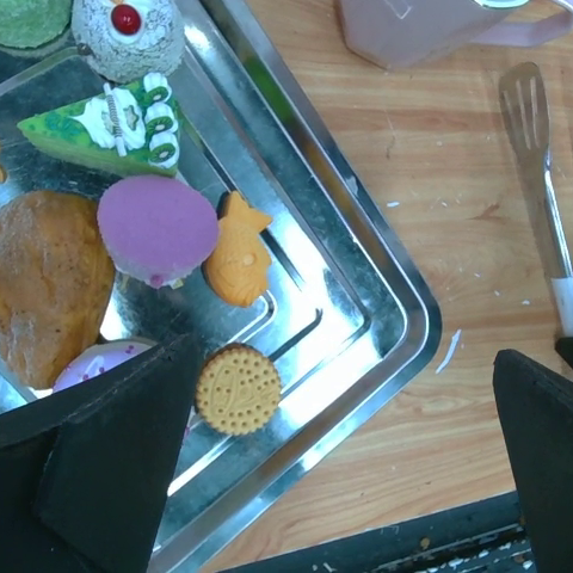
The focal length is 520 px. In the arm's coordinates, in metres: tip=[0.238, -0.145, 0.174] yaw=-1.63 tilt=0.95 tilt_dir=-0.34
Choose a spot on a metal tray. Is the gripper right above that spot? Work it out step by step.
Metal tray: at (343, 322)
Going straight down, the gripper lands at: (248, 328)
Gap right in the image ~ 0.060 m
Gap up in the image ~ 0.004 m
Image right, in the arm's axes = (cos(yaw), sin(yaw)) = (cos(-1.63), sin(-1.63)) = (-0.059, -0.998)
Image up, in the arm's axes = (-sin(yaw), cos(yaw)) = (0.998, -0.059)
Move = gap right * image right + gap up * image up = 0.060 * (-0.059, -0.998) + 0.004 * (0.998, -0.059) = (0.000, -0.060) m
Target = tip + move = (0.238, -0.145) + (0.000, -0.060) = (0.238, -0.205) m
Distance to move = sqrt(0.000**2 + (-0.060)**2) = 0.060 m
Lined up (within 0.02 m)? 0.060 >= 0.02, so no
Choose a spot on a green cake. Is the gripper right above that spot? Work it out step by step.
Green cake: at (111, 134)
Going straight down, the gripper lands at: (248, 328)
Gap right in the image ~ -0.073 m
Gap up in the image ~ 0.093 m
Image right, in the arm's axes = (cos(yaw), sin(yaw)) = (cos(-1.63), sin(-1.63)) = (-0.059, -0.998)
Image up, in the arm's axes = (-sin(yaw), cos(yaw)) = (0.998, -0.059)
Move = gap right * image right + gap up * image up = -0.073 * (-0.059, -0.998) + 0.093 * (0.998, -0.059) = (0.097, 0.067) m
Target = tip + move = (0.238, -0.145) + (0.097, 0.067) = (0.335, -0.078) m
Distance to move = sqrt(0.097**2 + 0.067**2) = 0.118 m
Lined up (within 0.02 m)? 0.118 >= 0.02, so no
